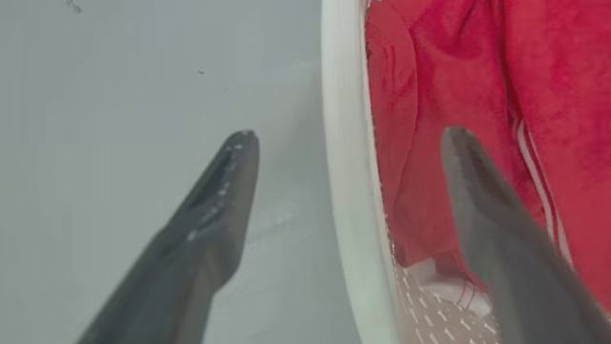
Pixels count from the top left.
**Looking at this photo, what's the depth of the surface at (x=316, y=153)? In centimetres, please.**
About 29.8 centimetres from the camera.

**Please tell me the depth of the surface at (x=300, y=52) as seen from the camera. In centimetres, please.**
29.4 centimetres from the camera.

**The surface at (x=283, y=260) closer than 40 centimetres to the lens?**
yes

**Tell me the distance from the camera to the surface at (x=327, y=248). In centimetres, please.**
31.0 centimetres.

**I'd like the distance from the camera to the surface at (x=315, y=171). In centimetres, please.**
Maybe 30.0 centimetres.

